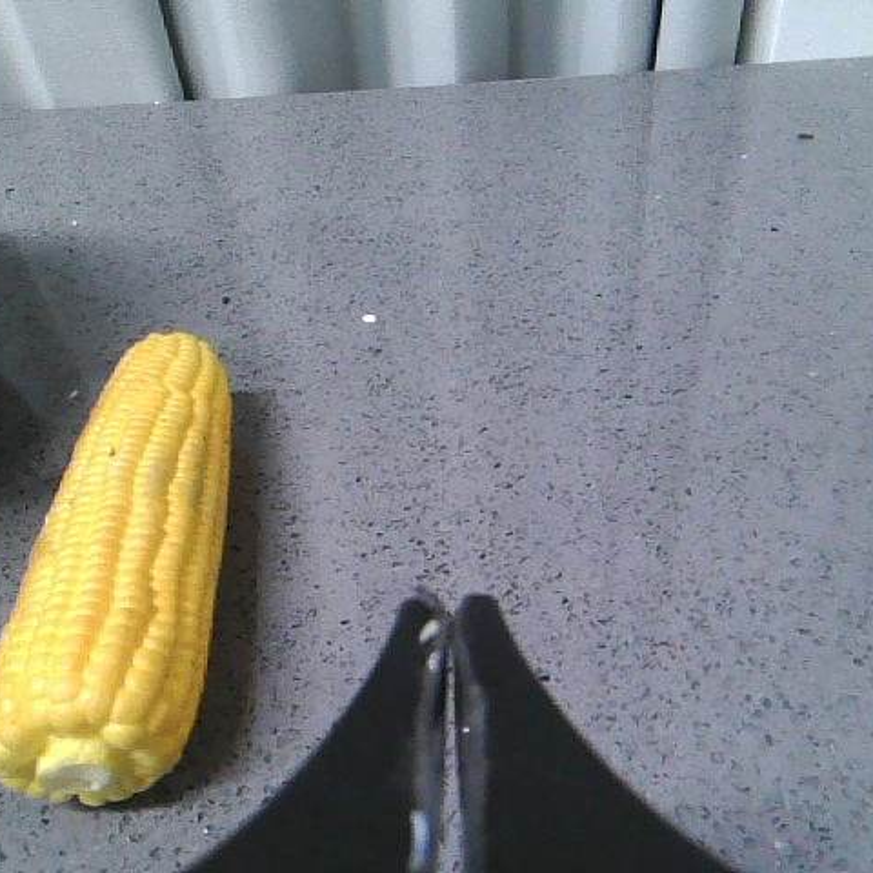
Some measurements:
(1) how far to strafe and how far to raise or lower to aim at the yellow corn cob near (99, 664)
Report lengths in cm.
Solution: 7.8 centimeters to the left; 5.2 centimeters down
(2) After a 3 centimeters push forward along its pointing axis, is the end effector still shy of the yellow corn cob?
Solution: yes
